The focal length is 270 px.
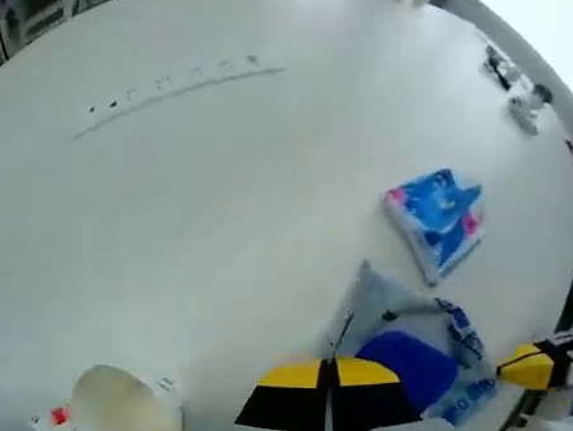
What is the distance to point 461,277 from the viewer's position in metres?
0.25

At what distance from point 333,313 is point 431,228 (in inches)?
5.28

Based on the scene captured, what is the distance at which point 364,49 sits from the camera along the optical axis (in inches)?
16.40

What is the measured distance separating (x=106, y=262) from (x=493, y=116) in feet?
2.38

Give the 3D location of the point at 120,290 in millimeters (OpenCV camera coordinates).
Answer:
(-144, 58, 190)

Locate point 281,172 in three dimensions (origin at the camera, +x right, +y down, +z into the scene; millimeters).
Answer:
(-5, -43, 263)

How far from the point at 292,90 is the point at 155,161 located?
0.19 metres

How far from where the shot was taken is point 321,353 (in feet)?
0.65

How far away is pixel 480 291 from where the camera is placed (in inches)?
9.79

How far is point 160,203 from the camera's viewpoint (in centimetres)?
22.8

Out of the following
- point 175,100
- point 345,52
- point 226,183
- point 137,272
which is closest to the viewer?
point 137,272

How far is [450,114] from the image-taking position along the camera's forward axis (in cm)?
38.7

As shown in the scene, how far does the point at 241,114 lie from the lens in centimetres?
28.8

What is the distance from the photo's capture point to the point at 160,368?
0.558ft

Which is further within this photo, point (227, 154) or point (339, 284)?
point (227, 154)

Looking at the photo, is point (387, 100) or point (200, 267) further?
point (387, 100)

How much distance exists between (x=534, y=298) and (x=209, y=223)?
46.1 cm

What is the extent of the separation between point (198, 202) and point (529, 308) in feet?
1.50

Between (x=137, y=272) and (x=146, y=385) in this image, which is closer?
(x=146, y=385)

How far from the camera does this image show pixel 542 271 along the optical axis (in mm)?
290

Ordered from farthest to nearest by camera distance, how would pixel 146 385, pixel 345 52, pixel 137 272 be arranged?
pixel 345 52 > pixel 137 272 > pixel 146 385

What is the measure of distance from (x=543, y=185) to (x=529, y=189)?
0.11m

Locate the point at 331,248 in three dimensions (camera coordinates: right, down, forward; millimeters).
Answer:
(41, 30, 238)
